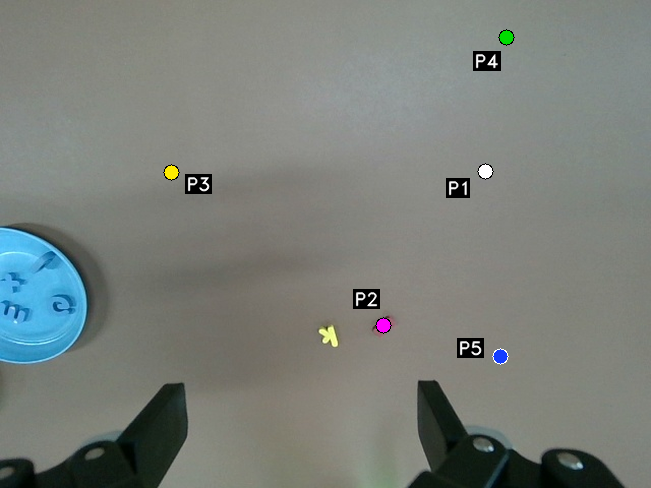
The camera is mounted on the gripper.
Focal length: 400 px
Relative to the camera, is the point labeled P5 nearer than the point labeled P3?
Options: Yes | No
No

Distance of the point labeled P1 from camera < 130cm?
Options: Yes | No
Yes

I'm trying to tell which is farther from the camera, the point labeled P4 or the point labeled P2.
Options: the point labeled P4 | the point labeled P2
the point labeled P2

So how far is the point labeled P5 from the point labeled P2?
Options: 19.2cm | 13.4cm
19.2cm

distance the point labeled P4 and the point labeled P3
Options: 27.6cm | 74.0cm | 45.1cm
45.1cm

